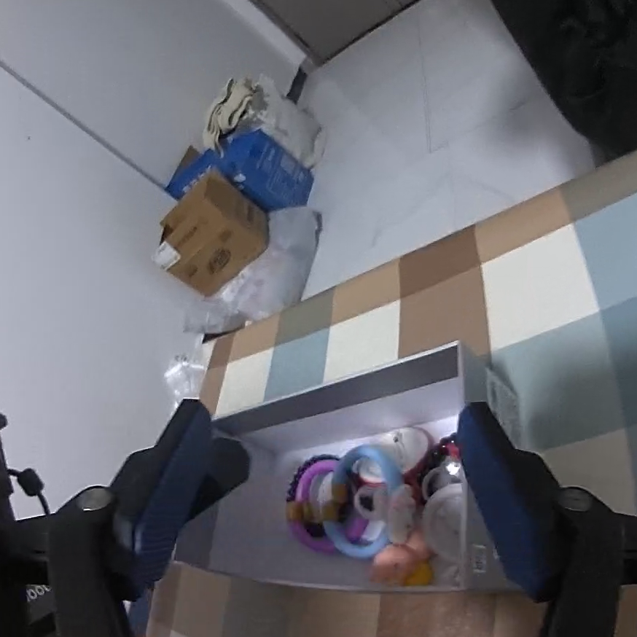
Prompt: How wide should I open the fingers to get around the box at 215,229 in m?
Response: 0.296 m

